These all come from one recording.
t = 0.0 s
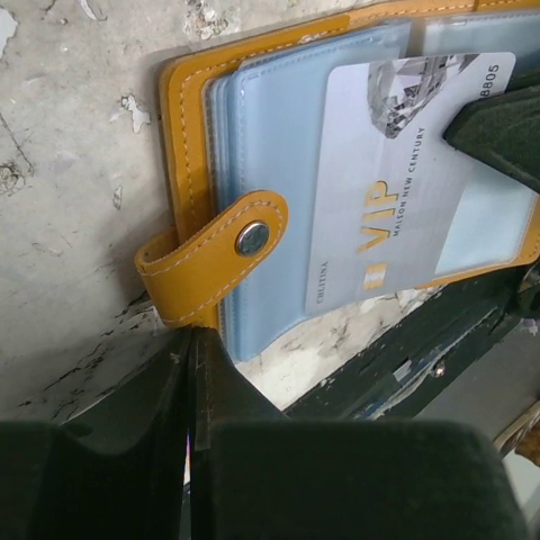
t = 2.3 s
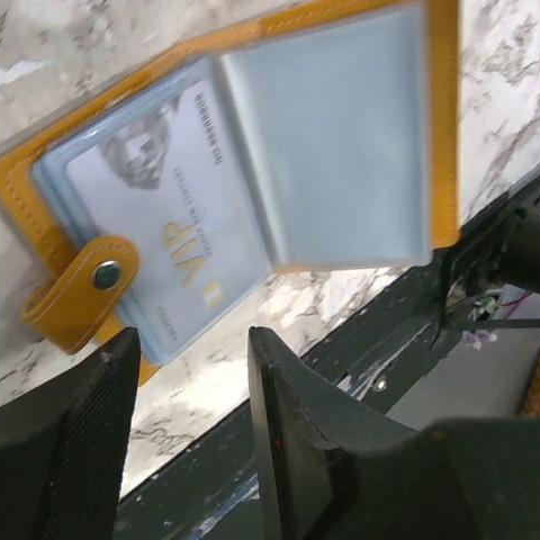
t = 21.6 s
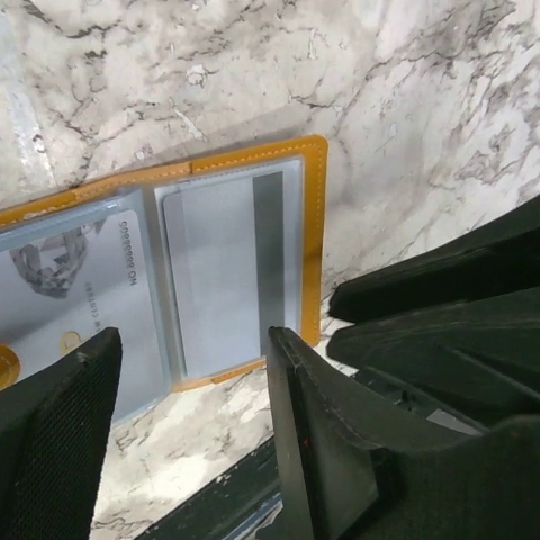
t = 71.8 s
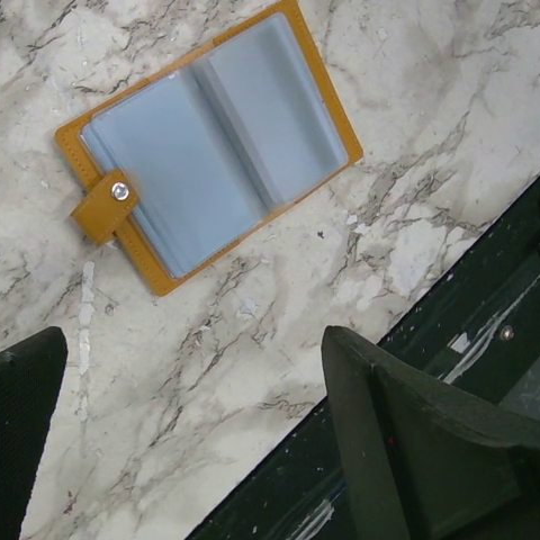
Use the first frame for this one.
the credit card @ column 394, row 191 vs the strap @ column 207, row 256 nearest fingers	The strap
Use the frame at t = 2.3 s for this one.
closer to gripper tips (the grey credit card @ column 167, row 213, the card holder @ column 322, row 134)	The grey credit card
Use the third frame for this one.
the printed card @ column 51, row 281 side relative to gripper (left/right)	Left
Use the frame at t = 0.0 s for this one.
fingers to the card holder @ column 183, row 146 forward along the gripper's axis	0.4 inches
